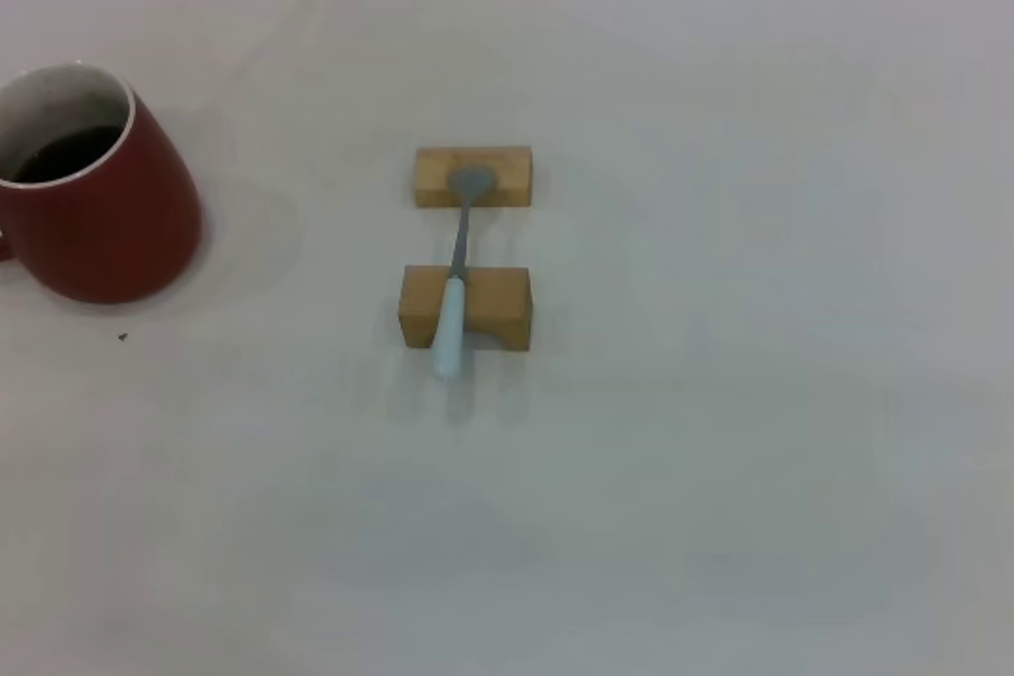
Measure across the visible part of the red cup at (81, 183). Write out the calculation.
Actual size ≈ 11.1 cm
Endpoints: (81, 66), (81, 298)
Size in pixels = 298 − 66 = 232 px
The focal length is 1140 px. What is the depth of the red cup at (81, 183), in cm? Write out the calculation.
Distance = focal length × actual size / size in pixels = 1140 × 11.1 / 232 = 54.5 cm
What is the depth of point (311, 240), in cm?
59.6
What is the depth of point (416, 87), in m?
0.644
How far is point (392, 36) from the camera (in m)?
0.664
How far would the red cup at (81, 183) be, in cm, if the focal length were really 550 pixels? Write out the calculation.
Distance = focal length × actual size / size in pixels = 550 × 11.1 / 232 = 26.3 cm
